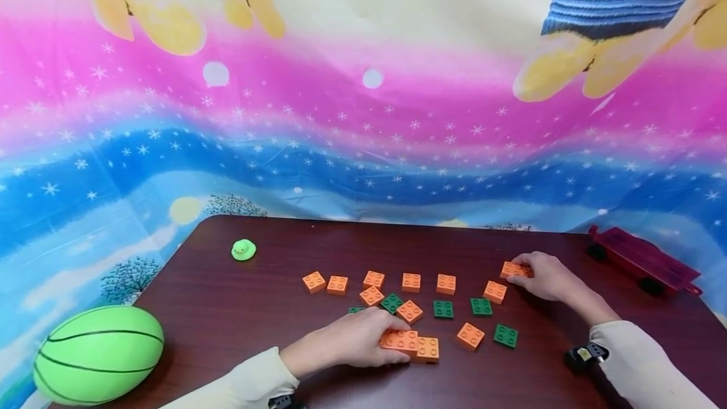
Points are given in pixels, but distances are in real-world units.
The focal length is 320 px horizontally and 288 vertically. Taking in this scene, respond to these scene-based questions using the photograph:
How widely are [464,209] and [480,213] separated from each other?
4.2cm

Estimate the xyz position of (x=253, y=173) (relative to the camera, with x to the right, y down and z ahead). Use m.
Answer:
(-0.217, -0.069, 0.628)

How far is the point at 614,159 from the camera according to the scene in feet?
1.851

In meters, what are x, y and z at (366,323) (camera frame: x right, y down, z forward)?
(0.004, 0.176, 0.419)

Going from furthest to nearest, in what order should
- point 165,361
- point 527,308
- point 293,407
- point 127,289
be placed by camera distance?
point 127,289, point 527,308, point 165,361, point 293,407

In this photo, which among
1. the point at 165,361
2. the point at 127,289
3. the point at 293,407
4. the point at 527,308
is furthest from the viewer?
the point at 127,289

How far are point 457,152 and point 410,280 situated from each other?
264 millimetres

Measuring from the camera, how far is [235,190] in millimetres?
699

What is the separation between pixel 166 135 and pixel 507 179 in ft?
2.159

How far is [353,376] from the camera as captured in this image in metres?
0.467

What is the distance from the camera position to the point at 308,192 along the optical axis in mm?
665

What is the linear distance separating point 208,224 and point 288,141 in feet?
1.088

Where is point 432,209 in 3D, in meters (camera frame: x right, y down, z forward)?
(0.147, 0.012, 0.668)

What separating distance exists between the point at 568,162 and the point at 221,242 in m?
0.724

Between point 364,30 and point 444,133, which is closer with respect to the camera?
point 364,30

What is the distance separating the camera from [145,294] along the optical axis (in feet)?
1.942

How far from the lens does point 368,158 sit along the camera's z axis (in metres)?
0.550

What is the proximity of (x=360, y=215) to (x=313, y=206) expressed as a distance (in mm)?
105

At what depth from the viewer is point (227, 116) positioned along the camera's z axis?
21.26 inches

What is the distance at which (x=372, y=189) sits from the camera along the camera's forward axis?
24.09 inches

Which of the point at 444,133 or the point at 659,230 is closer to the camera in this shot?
the point at 444,133

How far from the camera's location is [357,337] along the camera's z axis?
39.7 cm
